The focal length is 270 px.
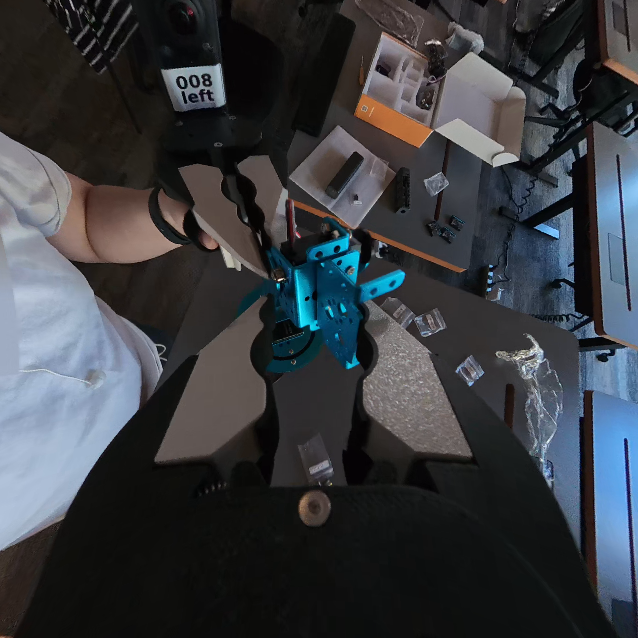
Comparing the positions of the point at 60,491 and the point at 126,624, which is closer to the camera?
the point at 126,624

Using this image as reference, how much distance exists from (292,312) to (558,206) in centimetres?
255.1

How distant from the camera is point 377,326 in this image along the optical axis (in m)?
0.107

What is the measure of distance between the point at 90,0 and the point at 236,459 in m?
1.577

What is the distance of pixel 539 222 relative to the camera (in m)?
2.072

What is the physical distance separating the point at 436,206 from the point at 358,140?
0.378 metres

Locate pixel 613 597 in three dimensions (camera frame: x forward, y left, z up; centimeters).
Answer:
(90.6, -99.1, -94.1)

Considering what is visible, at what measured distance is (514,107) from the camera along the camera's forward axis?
3.635ft

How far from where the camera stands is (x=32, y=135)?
4.597 ft

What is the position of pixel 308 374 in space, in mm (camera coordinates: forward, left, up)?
(430, 17, -89)

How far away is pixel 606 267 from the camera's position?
1.240m

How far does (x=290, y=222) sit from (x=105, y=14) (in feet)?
4.895

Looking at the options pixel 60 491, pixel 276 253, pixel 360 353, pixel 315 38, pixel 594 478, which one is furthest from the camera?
pixel 315 38

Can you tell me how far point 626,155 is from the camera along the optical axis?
1487 mm

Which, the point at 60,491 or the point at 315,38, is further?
the point at 315,38

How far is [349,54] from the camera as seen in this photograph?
1.079 m

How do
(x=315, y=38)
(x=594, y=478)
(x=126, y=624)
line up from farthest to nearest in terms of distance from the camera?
(x=315, y=38)
(x=594, y=478)
(x=126, y=624)

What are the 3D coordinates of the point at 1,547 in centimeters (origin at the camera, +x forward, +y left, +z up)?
(22.9, 27.1, -19.6)

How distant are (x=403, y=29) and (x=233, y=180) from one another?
158.4 centimetres

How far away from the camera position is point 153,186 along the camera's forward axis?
1490 millimetres

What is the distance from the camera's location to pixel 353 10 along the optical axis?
113.3 centimetres

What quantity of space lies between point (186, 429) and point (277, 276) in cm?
8.6

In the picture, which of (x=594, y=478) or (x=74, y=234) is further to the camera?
(x=594, y=478)
